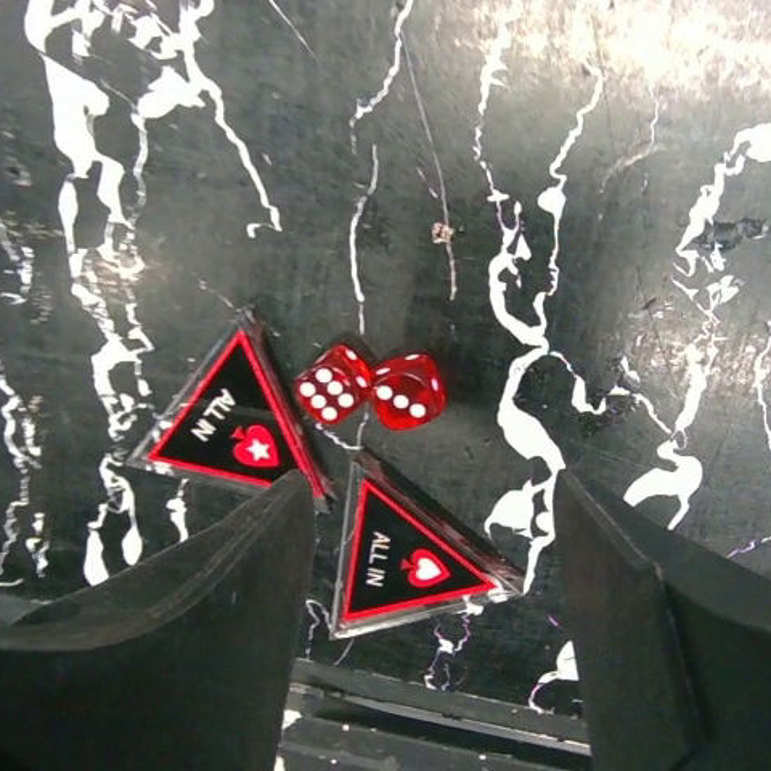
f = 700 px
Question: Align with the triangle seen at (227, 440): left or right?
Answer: left

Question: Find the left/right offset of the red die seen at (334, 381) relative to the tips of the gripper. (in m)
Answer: left: 0.023 m

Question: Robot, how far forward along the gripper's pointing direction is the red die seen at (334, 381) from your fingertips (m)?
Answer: approx. 0.049 m

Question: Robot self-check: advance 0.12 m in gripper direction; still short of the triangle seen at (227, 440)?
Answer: no

